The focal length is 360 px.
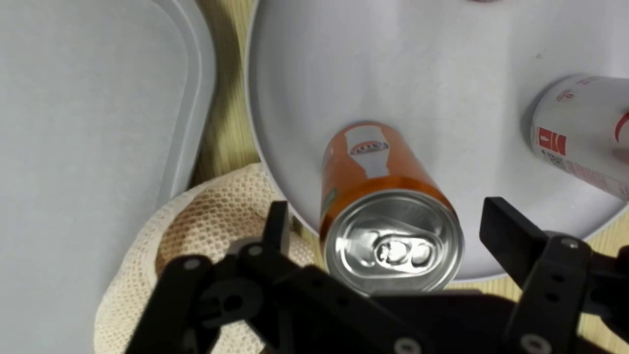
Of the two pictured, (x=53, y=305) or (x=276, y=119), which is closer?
(x=276, y=119)

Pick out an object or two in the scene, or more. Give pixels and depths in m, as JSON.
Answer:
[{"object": "silver Coke can", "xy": [584, 132], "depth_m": 0.178}, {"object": "crumpled beige cloth", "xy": [221, 217], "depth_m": 0.226}, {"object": "round grey plate", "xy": [457, 63], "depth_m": 0.214}, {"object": "orange soda can", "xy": [376, 157], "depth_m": 0.163}, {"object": "large grey tray", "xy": [88, 147], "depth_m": 0.230}]

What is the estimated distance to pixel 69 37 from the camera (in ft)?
0.682

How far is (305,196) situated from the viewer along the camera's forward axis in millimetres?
234

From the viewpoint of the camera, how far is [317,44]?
20.9 cm

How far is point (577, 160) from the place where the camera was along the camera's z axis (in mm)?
186

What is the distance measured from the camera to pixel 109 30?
20.7 cm

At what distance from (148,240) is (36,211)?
10.4 cm

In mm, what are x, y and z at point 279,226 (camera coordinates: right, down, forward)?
(-14, 20, 132)

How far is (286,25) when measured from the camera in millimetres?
202

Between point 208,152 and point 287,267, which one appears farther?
point 208,152

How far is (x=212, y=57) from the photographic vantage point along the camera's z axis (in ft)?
0.648

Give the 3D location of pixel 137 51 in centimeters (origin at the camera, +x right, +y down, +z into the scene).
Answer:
(-10.6, -7.1, 21.1)

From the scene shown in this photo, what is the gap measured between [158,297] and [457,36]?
7.98 inches

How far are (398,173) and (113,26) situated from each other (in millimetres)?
183

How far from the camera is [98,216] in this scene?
9.72 inches

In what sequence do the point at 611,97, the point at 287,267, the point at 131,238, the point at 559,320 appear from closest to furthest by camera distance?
the point at 559,320, the point at 287,267, the point at 611,97, the point at 131,238

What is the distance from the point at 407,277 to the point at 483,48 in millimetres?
147
